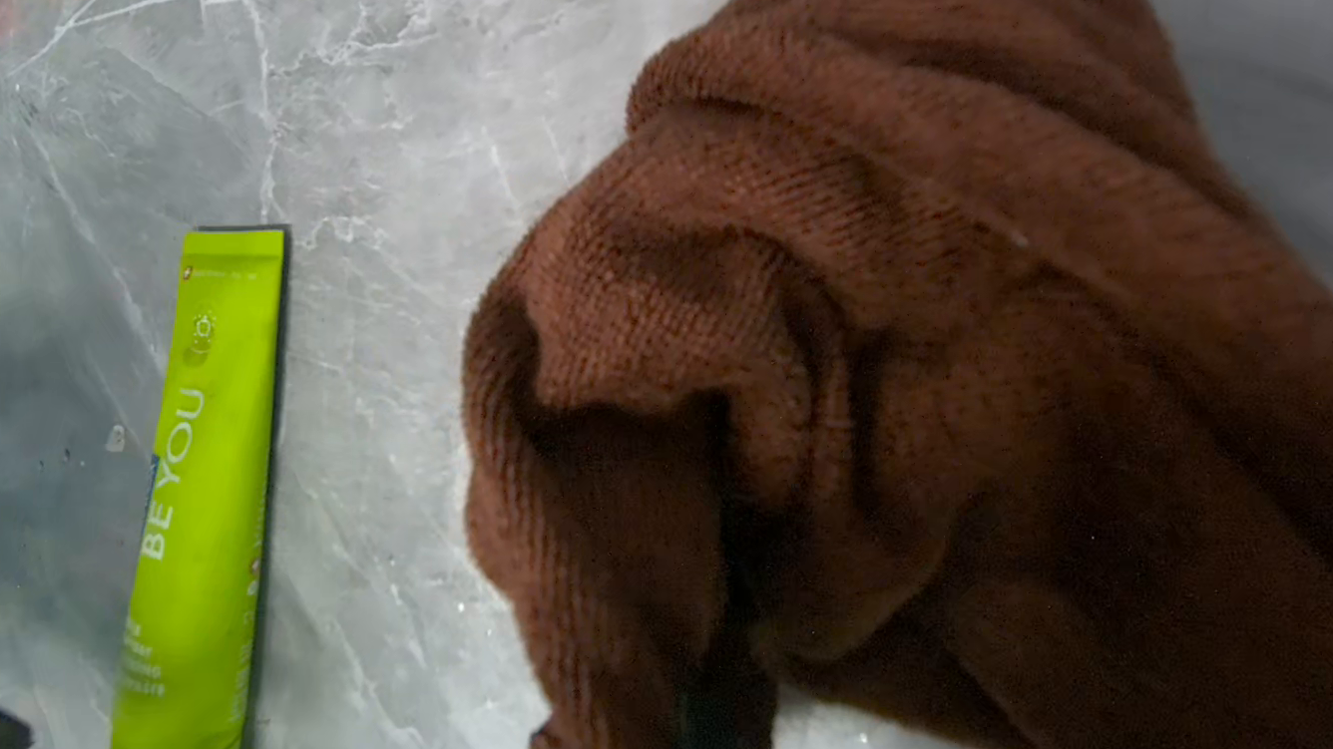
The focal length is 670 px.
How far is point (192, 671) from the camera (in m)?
0.17
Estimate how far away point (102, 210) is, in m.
0.23
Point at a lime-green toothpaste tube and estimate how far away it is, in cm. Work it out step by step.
Position in the image: (199, 567)
Edge pixels: (140, 540), (261, 557)
Size in pixels = √((261 - 140)² + (557 - 540)²) = 122 px
True size ≈ 3.1 cm
Depth = focal length × true size / size in pixels = 670 × 3.1 / 122 = 17.0 cm
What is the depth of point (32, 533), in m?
0.26
